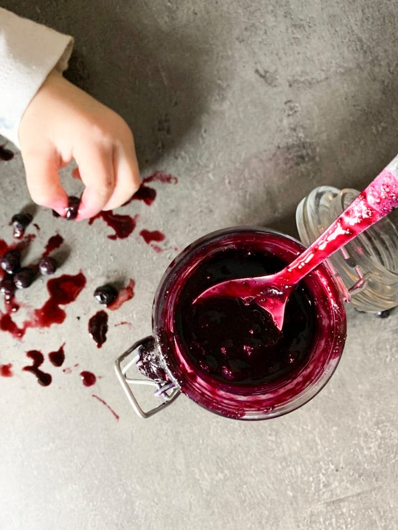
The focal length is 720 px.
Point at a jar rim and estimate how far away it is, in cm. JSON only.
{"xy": [184, 364], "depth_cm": 33.4}
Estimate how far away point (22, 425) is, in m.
0.395
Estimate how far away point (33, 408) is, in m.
0.395
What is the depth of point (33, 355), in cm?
39.5
